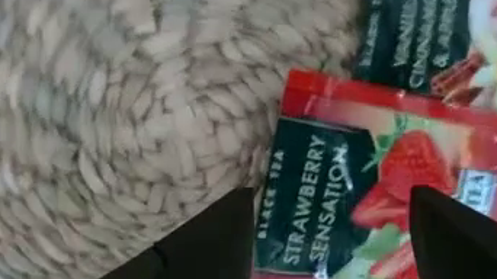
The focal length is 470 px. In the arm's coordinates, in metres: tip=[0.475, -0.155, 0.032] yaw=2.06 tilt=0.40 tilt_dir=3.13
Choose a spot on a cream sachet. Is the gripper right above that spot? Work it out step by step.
Cream sachet: at (478, 22)
Going straight down, the gripper lands at: (320, 199)
Error right in the image ≈ 0.045 m
Error up in the image ≈ 0.048 m
Image right, in the arm's axes = (cos(yaw), sin(yaw)) = (cos(2.06), sin(2.06)) = (-0.470, 0.883)
Image up, in the arm's axes = (-sin(yaw), cos(yaw)) = (-0.883, -0.470)
Move = error right × image right + error up × image up = 0.045 × (-0.470, 0.883) + 0.048 × (-0.883, -0.470) = (-0.064, 0.017) m
Target = tip + move = (0.475, -0.155) + (-0.064, 0.017) = (0.411, -0.138) m
Distance to move = √((-0.064)² + 0.017²) = 0.066 m
Lined up (within 0.02 m)? 0.066 ≥ 0.02, so no
